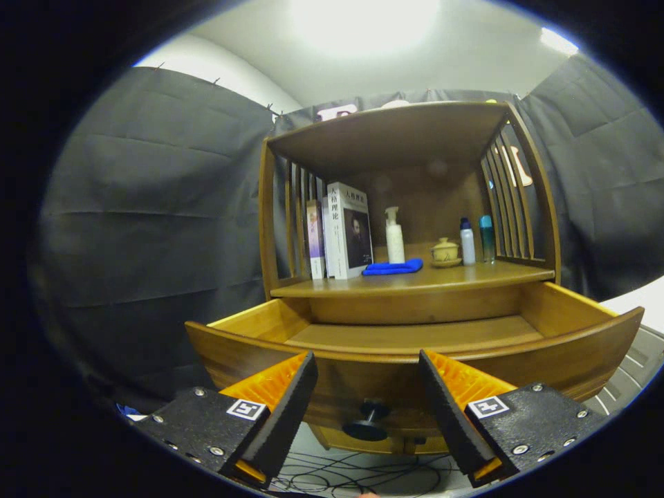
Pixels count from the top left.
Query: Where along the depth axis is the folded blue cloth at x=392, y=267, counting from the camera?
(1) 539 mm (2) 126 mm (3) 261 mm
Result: 1
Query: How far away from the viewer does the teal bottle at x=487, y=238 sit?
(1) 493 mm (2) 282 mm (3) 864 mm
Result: 1
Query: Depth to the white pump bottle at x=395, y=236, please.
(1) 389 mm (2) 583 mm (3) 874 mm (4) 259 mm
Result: 2
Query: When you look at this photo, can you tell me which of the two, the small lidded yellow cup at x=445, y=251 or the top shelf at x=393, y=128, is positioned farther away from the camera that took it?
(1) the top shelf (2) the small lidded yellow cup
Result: 2
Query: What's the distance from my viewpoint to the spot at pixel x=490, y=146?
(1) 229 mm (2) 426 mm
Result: 2
